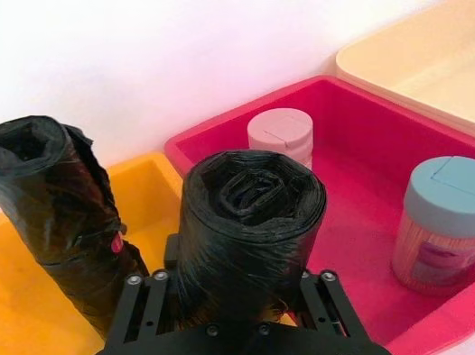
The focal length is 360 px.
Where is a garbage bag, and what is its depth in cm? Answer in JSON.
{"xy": [40, 168], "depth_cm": 14.2}
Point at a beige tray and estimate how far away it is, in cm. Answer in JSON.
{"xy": [439, 62], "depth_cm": 47.4}
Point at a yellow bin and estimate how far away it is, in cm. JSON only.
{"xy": [13, 346], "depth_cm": 26.6}
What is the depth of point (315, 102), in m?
0.360
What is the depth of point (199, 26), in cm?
28.3
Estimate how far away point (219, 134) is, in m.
0.327
